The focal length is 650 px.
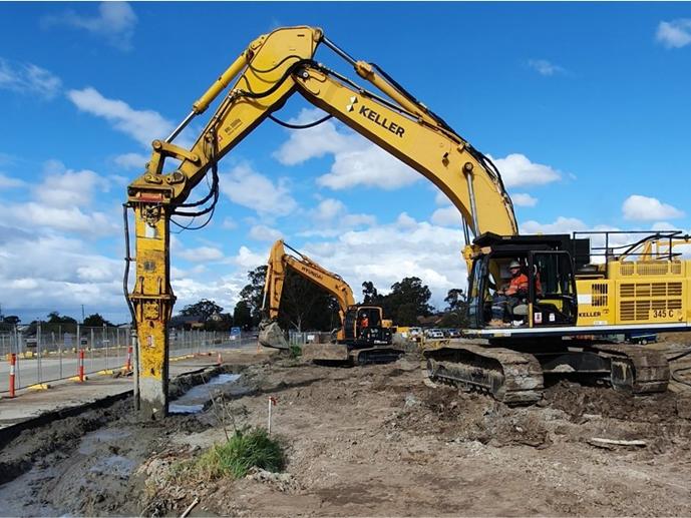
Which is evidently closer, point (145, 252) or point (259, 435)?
point (259, 435)

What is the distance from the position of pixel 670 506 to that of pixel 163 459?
573cm

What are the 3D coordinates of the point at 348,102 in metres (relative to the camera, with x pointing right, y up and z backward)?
(0.06, 3.23, -13.40)

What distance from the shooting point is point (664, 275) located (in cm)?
1192

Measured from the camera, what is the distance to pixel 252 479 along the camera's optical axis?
6.90m

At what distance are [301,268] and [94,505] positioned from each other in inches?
927

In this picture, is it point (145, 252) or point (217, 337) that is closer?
point (145, 252)

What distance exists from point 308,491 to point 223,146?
791 cm

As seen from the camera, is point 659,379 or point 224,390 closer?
point 659,379

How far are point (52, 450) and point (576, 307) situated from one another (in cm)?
886

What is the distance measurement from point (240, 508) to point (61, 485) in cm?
292

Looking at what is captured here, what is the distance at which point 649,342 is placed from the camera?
46.7ft

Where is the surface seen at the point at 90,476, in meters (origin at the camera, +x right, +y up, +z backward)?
(-3.12, -2.67, -7.95)

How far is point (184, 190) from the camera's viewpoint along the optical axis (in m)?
12.2

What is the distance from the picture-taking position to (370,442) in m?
8.95

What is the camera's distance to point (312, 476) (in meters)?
7.34

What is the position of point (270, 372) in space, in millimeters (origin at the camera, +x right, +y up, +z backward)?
(-2739, -4126, -23612)

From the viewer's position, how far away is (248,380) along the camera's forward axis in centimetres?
2122

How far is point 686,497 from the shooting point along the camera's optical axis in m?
6.20

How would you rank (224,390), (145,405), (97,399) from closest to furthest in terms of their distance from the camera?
(145,405)
(97,399)
(224,390)

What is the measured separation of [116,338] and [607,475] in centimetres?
2679

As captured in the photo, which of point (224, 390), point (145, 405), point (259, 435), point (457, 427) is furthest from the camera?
point (224, 390)

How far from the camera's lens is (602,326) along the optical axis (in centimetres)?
1166
